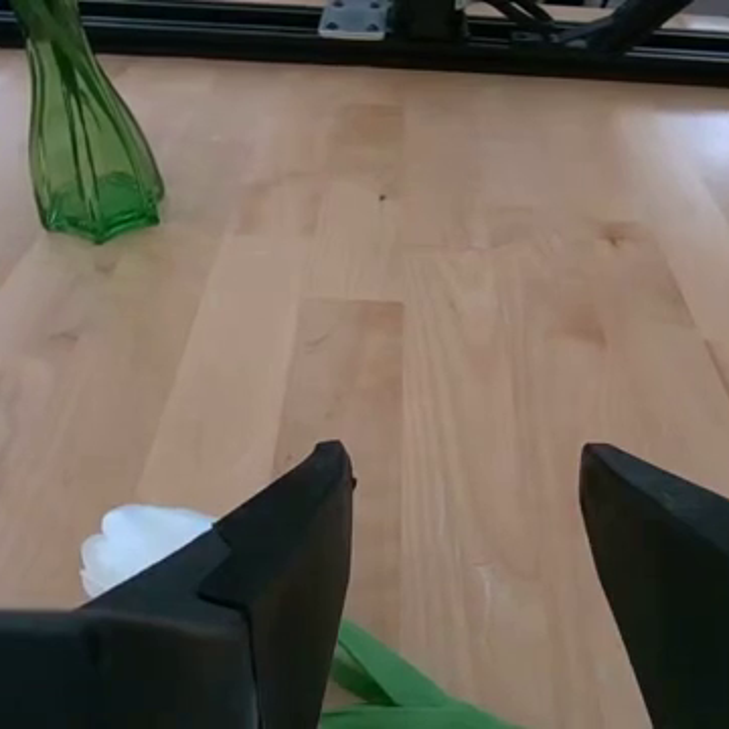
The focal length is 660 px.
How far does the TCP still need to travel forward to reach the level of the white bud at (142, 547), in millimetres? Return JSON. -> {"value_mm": 40}
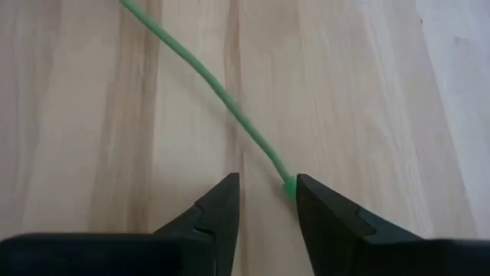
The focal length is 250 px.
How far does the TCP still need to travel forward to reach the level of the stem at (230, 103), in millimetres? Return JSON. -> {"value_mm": 44}
